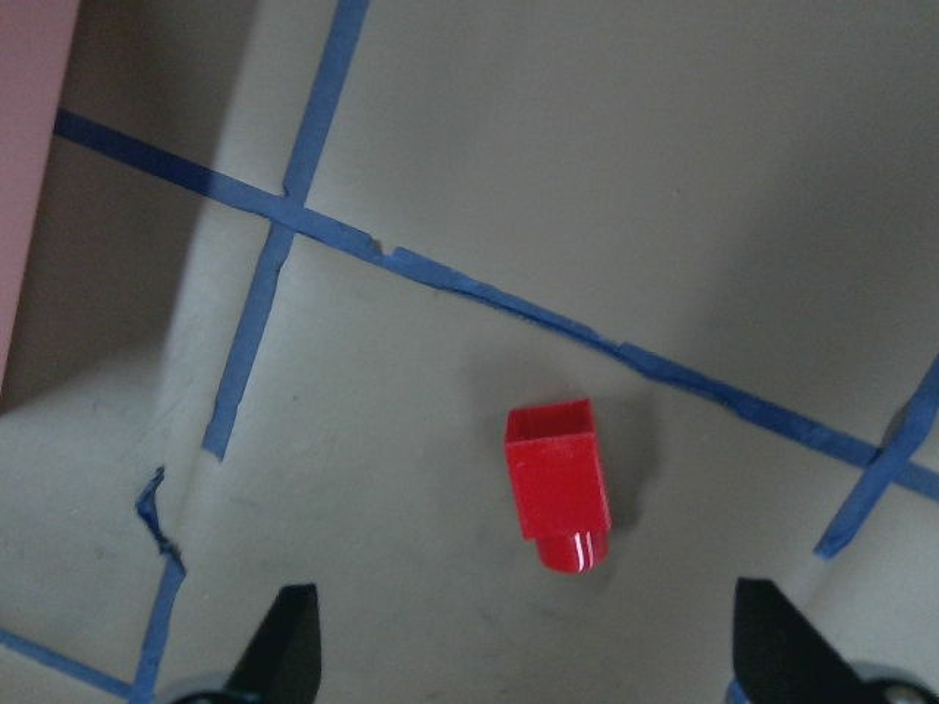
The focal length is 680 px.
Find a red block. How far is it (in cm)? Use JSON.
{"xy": [552, 453], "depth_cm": 22.6}
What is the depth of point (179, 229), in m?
0.253
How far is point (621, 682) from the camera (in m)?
0.284
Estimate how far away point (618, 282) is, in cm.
23.9
